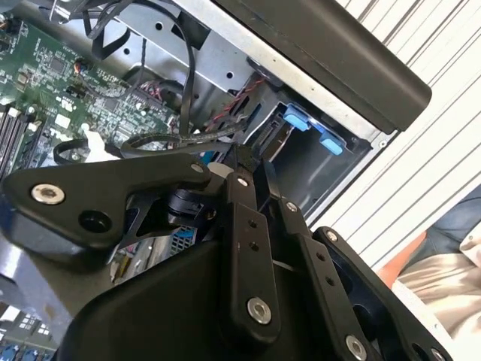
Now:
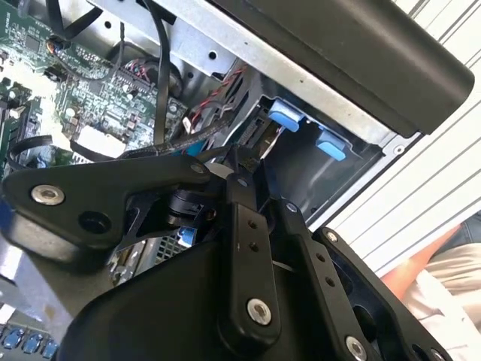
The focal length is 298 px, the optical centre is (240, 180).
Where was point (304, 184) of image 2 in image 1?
[304, 182]
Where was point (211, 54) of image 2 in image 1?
[228, 74]
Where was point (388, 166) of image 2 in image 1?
[374, 158]
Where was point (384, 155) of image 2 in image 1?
[372, 148]
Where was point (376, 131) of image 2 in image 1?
[366, 128]
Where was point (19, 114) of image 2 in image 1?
[36, 128]
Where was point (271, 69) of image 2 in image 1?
[289, 78]
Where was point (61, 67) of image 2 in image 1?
[81, 86]
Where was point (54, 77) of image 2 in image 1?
[74, 94]
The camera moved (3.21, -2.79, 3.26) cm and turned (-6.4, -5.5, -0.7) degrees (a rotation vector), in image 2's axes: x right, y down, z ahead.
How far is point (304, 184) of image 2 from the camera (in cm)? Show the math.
Match in image 1: (304, 182)
Lens distortion: small
Corrected for the turn = (304, 182) rotated by (6.4, 5.5, 0.7) degrees = (335, 149)
Shift in y = 149 - 184 = -35 px
Pixels from centre = 149 - 180 = -31 px
Depth = (focal length · move down - pixels from centre · move ahead) / shift = (298 · (-2.79) - (-31) · 3.26) / (-35) = (-831.42 - (-101.06)) / (-35) = -730.36 / (-35) = 20.9 cm
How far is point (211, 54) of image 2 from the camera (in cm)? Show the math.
Match in image 1: (228, 74)
Lens distortion: small
Corrected for the turn = (228, 74) rotated by (6.4, 5.5, 0.7) degrees = (258, 35)
Shift in x = 258 - 211 = 47 px
Pixels from centre = 258 - 240 = 18 px
Depth = (focal length · move right - pixels from centre · move ahead) / shift = (298 · 3.21 - 18 · 3.26) / 47 = (956.58 - 58.68) / 47 = 897.9 / 47 = 19.1 cm
